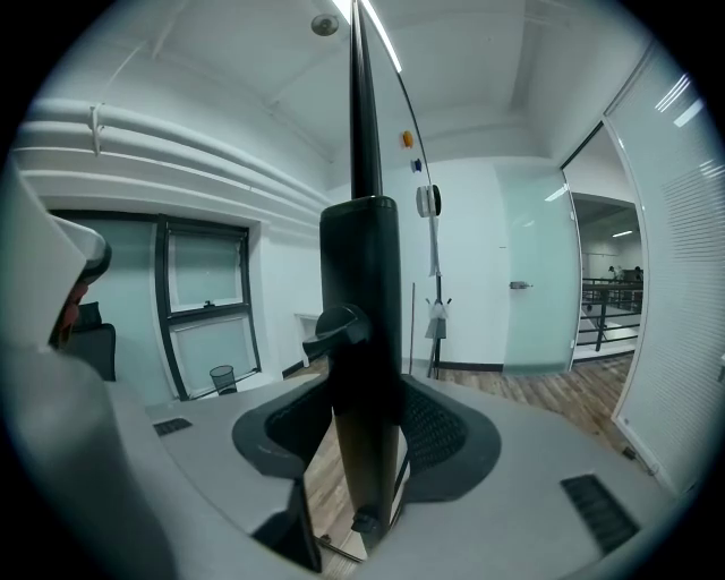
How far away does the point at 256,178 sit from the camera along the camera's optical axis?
1.22 metres

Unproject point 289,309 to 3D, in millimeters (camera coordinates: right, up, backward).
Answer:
(-926, -238, -2007)

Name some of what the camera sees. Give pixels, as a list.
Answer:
- black knob (337, 329)

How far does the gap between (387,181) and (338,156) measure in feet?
3.84

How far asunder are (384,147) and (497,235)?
1.97m

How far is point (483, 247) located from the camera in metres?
1.60

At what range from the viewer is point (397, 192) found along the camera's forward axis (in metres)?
1.97

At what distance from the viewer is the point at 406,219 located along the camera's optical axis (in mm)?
1951

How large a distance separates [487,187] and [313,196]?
6.395ft

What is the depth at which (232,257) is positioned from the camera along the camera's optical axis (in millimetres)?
1637

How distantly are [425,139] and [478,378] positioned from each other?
3051 mm

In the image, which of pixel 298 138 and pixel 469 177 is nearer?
pixel 469 177

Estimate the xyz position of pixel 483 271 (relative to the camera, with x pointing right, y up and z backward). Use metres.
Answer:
(1.279, 0.208, -1.626)

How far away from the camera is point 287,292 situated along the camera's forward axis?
1.99 meters

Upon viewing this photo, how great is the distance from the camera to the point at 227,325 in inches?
61.95

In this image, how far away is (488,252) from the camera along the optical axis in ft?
5.18

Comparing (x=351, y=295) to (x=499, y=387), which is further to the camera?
(x=499, y=387)

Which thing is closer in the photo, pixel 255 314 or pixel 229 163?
pixel 229 163
